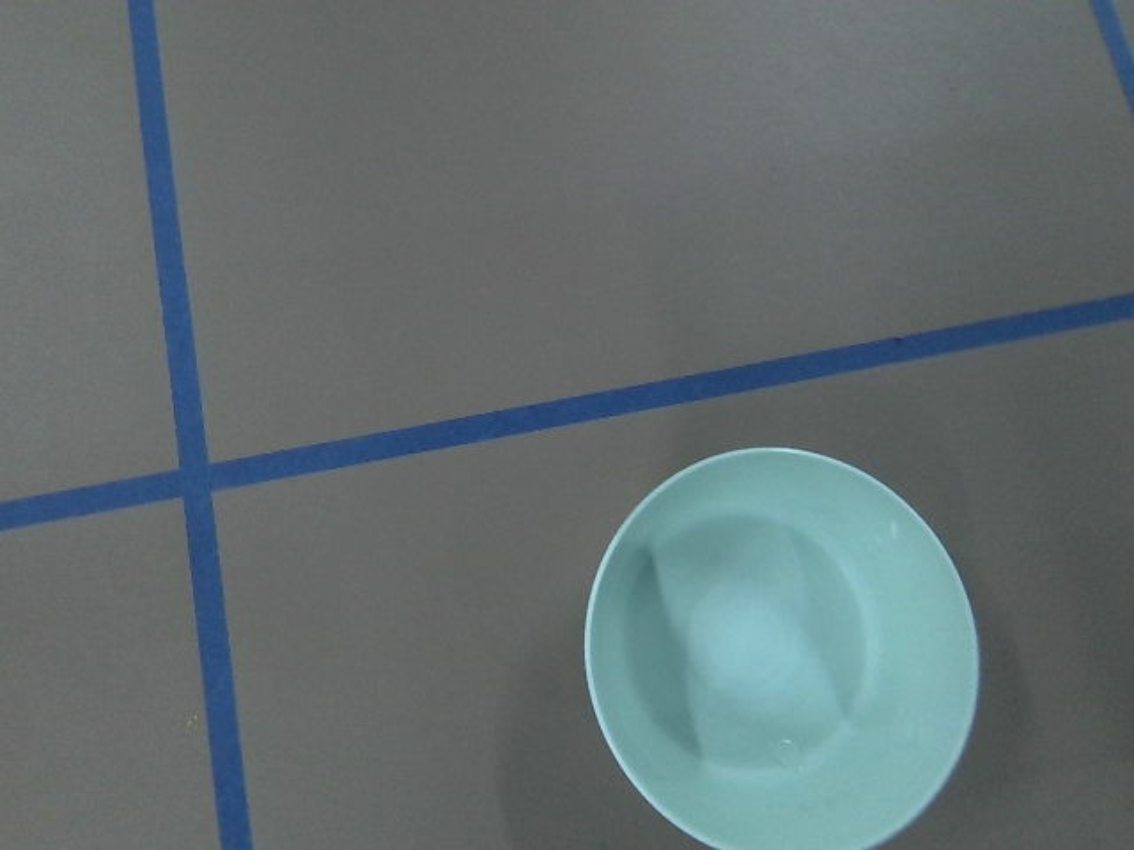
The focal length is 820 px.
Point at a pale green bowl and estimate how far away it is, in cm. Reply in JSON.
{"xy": [782, 636], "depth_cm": 29.6}
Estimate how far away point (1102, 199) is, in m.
0.339
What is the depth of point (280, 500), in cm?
29.9
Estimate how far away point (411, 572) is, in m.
0.296
